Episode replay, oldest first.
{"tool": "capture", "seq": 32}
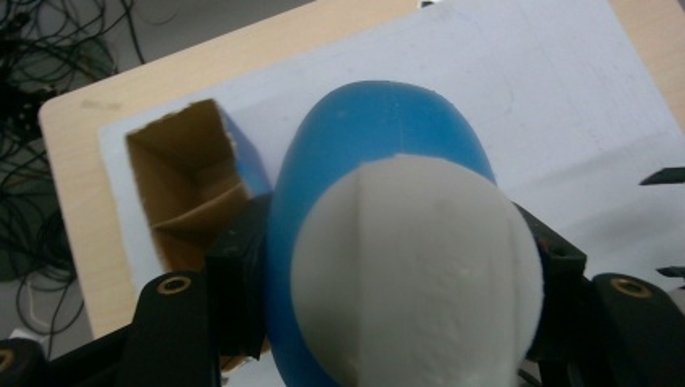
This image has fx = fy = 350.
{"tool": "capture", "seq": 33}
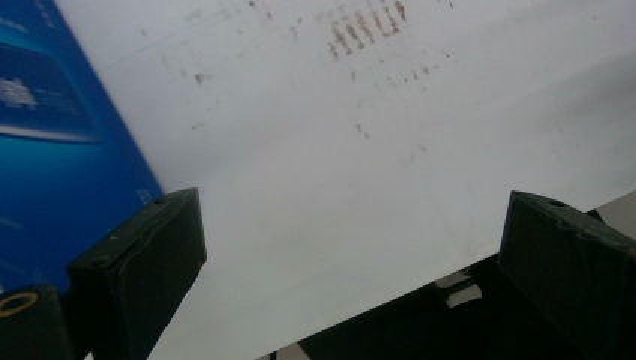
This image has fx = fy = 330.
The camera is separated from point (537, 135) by 29.5cm.
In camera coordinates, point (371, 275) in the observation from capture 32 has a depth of 5.9cm.
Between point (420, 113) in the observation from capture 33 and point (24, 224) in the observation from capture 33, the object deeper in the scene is point (420, 113) in the observation from capture 33.
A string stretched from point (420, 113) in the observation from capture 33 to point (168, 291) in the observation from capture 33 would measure 26.0cm.
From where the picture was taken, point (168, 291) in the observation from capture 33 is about 7.9cm away.
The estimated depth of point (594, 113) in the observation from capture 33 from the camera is 29.3cm.
